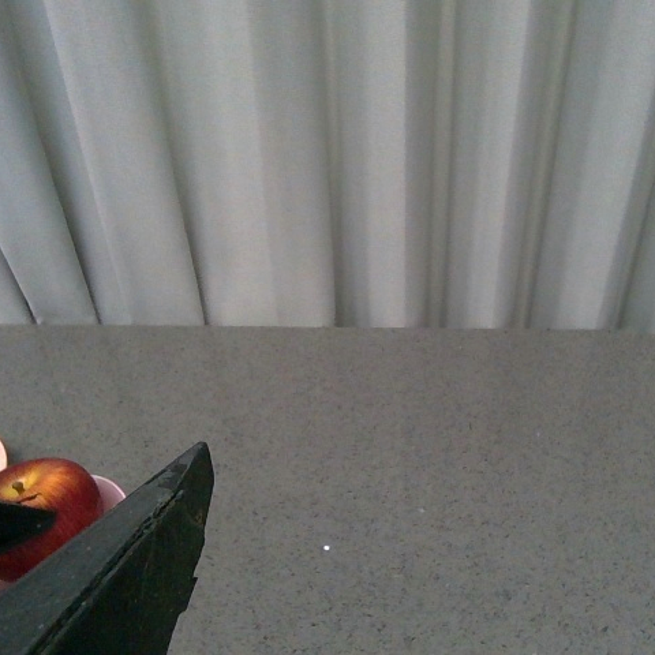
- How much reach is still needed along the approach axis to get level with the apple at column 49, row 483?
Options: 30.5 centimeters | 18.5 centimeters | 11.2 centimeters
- 18.5 centimeters
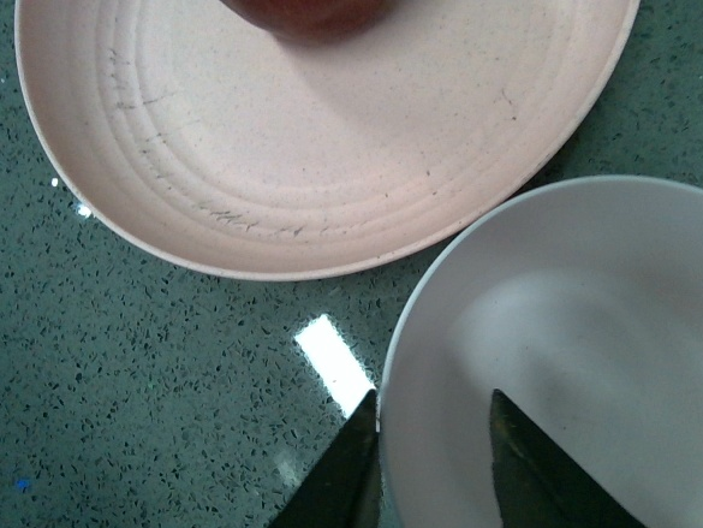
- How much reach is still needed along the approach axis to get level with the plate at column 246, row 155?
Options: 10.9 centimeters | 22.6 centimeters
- 10.9 centimeters
